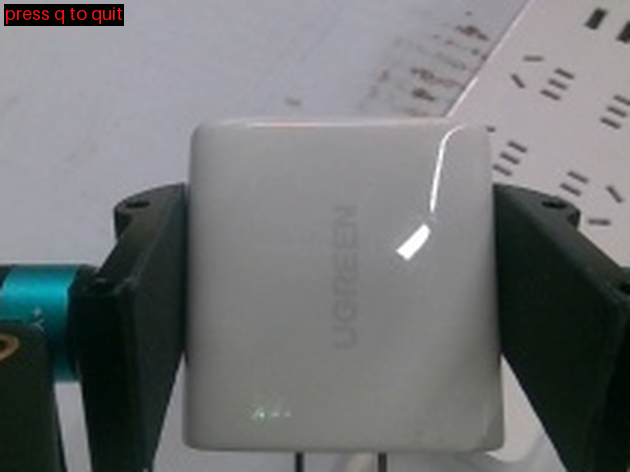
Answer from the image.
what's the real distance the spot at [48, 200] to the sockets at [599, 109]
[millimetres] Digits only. 239
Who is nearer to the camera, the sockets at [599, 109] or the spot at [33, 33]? sockets at [599, 109]
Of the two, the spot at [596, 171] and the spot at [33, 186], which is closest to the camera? spot at [596, 171]
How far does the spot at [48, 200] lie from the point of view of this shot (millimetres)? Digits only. 284
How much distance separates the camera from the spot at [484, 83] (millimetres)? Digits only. 265
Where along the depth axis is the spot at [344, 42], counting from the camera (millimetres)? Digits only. 314
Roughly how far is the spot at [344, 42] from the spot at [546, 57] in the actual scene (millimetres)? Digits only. 96
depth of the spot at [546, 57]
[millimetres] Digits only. 269
